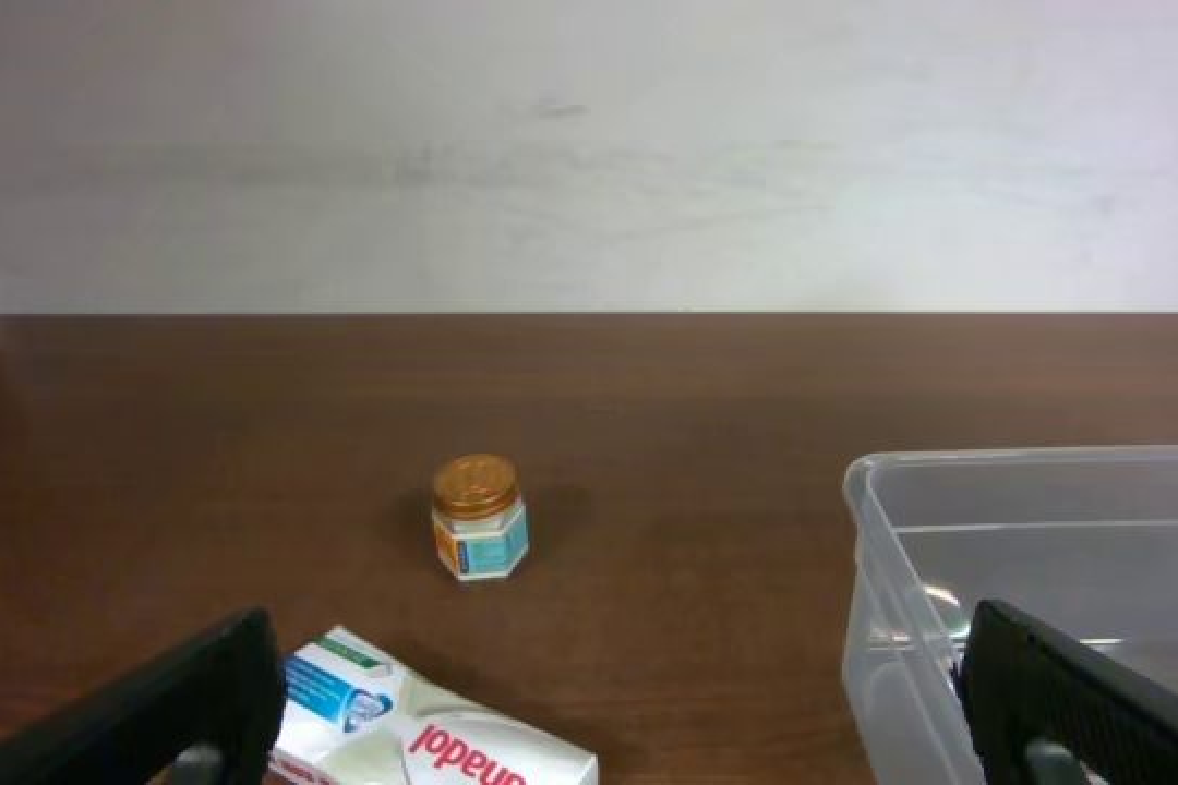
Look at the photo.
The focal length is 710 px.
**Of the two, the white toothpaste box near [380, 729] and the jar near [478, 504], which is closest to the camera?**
The white toothpaste box is closer to the camera.

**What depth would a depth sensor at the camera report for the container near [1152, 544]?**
It's 289 millimetres away.

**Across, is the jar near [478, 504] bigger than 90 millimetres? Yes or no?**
no

